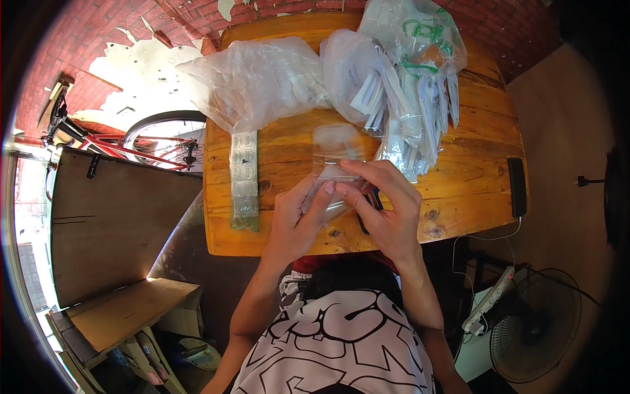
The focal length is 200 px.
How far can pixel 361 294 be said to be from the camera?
344 millimetres

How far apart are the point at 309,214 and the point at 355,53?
25.2 centimetres

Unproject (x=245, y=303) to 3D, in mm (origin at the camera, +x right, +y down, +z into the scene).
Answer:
(-119, 186, 308)

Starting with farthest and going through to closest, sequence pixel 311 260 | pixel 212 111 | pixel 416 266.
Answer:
1. pixel 311 260
2. pixel 212 111
3. pixel 416 266

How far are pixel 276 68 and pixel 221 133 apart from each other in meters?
0.173

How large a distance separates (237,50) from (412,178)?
14.30 inches

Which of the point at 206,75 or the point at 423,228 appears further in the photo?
the point at 423,228

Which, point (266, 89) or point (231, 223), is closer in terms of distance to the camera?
point (266, 89)

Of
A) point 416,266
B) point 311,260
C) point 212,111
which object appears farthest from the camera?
point 311,260

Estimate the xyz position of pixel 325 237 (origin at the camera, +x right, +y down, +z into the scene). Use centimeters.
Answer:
(2.3, 7.1, 35.7)

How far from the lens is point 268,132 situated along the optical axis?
1.202 feet

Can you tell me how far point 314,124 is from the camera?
366 mm

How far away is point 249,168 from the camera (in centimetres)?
35.7

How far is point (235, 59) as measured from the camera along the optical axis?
0.238 m

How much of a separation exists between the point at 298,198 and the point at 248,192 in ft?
0.473

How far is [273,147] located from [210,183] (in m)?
0.148

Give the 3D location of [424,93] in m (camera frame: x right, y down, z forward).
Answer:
(0.194, -0.181, 0.276)

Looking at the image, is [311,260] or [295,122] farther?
[311,260]

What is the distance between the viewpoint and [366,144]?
1.163ft

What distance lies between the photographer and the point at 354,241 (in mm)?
355

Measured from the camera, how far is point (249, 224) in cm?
35.3

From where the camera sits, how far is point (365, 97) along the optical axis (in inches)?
11.74

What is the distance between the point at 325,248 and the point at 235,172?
21.7 centimetres
